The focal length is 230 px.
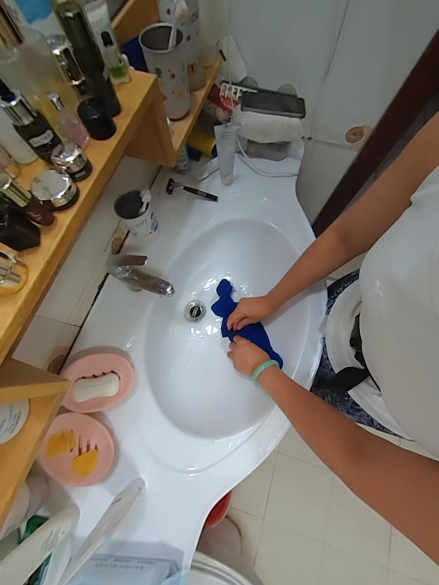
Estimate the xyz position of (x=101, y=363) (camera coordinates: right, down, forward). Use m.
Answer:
(-0.255, 0.154, 0.496)

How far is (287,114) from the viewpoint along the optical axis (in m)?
0.570

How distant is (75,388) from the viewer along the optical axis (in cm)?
47.1

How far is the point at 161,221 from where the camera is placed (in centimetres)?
63.6

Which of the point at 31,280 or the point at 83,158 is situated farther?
the point at 83,158

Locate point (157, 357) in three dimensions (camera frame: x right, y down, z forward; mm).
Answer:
(-166, 174, 618)

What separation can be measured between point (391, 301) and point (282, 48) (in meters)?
0.722

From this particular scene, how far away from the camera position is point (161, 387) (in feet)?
1.870

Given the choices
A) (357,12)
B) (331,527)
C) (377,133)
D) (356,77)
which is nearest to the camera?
(357,12)

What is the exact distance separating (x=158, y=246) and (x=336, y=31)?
60.9cm

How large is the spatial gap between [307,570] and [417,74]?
196.2 centimetres

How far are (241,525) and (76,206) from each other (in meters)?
1.595

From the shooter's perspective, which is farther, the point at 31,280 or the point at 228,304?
the point at 228,304

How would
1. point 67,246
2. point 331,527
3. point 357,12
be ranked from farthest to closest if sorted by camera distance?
point 331,527 → point 357,12 → point 67,246

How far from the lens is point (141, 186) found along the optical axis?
662 millimetres

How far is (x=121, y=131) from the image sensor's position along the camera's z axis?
0.965 feet

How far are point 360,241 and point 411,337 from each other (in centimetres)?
21.6

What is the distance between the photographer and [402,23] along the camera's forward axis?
1.571ft

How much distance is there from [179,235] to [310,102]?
0.514 metres

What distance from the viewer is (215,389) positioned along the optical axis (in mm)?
593

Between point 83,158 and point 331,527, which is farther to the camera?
point 331,527

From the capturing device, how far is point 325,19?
57.4cm

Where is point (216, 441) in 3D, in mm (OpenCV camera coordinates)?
(-7, 321, 494)
